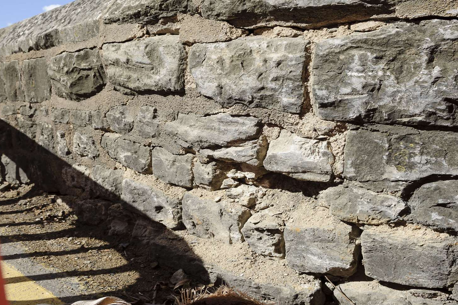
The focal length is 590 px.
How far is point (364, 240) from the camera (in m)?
1.506
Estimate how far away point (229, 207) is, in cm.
173.9
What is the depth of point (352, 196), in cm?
149.3
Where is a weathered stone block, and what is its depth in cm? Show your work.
Pixel: (251, 71)
Opposite edges: (188, 66), (300, 76)
Apparent span = √((300 − 188)² + (76 − 66)²) = 112 px
True span ≈ 30.0 cm
Distance from the camera = focal length × true span ÷ apparent span = 590 × 30.0 ÷ 112 = 158.0 cm
